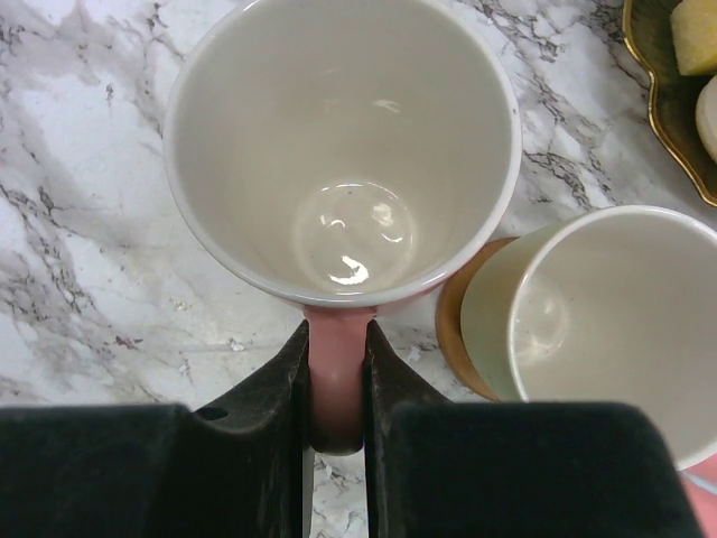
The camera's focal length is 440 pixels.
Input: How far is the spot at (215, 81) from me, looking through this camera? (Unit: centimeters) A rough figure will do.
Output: About 11 centimeters.
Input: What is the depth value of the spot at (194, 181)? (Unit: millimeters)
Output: About 108 millimeters.
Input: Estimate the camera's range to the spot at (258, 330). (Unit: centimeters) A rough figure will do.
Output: About 24 centimeters.
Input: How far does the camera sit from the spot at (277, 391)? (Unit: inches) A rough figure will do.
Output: About 3 inches.
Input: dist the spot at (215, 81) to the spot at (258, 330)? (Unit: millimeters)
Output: About 148 millimeters.
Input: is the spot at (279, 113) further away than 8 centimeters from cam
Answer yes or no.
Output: Yes.
